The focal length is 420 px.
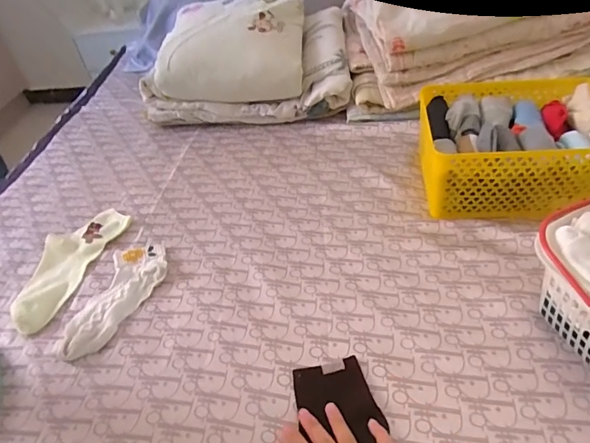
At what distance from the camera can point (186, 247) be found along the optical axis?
2.086 ft

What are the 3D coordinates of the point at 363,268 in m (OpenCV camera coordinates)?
(0.093, 0.063, 0.564)

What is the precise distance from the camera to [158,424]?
0.440 metres

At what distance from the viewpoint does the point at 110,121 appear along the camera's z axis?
0.946 metres

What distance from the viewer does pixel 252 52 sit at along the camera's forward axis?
0.799 meters

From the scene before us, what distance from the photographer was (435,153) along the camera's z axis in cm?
55.8

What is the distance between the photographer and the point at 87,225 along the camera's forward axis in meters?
0.683

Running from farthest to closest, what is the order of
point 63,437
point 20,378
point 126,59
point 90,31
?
1. point 90,31
2. point 126,59
3. point 20,378
4. point 63,437

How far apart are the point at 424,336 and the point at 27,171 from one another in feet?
2.516

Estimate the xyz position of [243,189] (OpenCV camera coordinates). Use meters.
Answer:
(-0.086, -0.053, 0.725)

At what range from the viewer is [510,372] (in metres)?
0.430

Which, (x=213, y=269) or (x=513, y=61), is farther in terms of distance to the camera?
(x=513, y=61)

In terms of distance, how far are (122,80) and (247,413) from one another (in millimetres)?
942

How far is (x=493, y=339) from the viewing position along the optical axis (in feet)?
1.512

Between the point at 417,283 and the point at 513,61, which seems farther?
the point at 513,61

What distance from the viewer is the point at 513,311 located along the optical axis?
48.2 centimetres

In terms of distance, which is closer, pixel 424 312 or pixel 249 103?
pixel 424 312

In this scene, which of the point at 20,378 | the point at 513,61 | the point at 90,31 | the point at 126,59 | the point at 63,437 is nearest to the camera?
the point at 63,437

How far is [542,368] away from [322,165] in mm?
462

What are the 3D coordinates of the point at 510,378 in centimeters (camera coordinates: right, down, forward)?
(22.7, 16.5, 42.6)

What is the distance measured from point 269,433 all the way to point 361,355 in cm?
12.9

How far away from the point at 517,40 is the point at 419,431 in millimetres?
710

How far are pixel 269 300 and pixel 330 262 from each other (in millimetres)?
99
